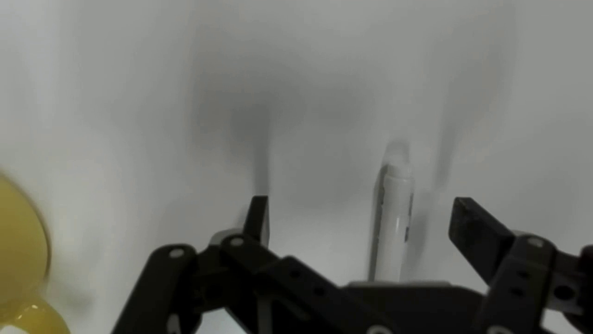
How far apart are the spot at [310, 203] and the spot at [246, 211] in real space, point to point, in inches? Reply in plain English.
The spot at [246, 211] lies at a distance from the spot at [310, 203] of about 1.3 in.
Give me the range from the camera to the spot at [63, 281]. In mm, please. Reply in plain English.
Seen from the camera, the spot at [63, 281] lies at a depth of 177 mm.
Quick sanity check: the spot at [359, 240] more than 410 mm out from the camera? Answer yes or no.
No.
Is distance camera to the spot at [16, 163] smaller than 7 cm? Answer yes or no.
No.
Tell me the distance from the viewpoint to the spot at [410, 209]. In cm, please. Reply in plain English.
Measured from the camera, the spot at [410, 209] is 17.0 cm away.
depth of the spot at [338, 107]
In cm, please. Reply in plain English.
Along the camera's viewing axis, the spot at [338, 107] is 16.7 cm out.
